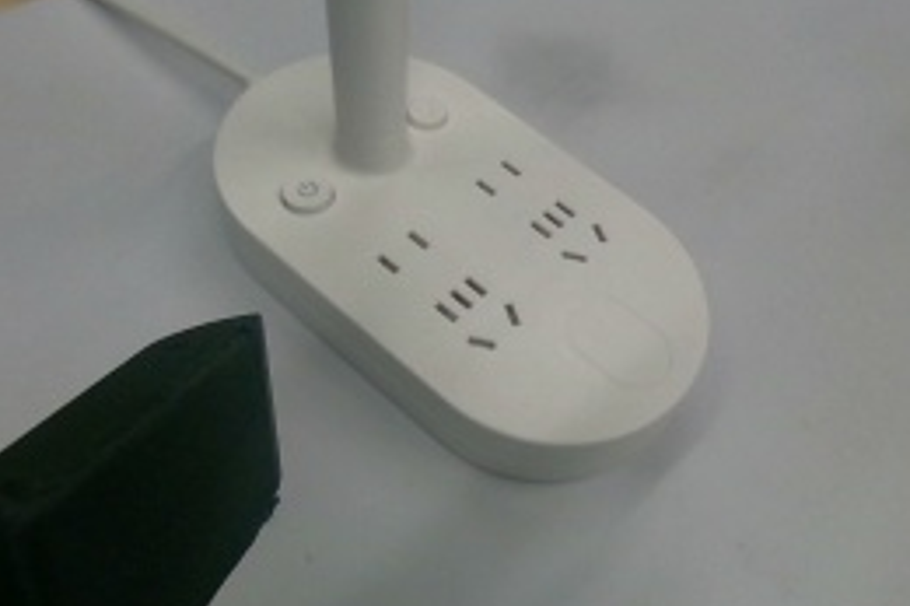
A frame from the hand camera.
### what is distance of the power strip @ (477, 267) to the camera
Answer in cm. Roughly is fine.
~23 cm.

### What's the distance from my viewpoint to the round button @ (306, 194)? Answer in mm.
~235 mm.

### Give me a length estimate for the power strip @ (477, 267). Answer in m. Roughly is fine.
~0.17 m.

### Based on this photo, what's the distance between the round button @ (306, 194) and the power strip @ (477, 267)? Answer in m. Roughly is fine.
~0.06 m.

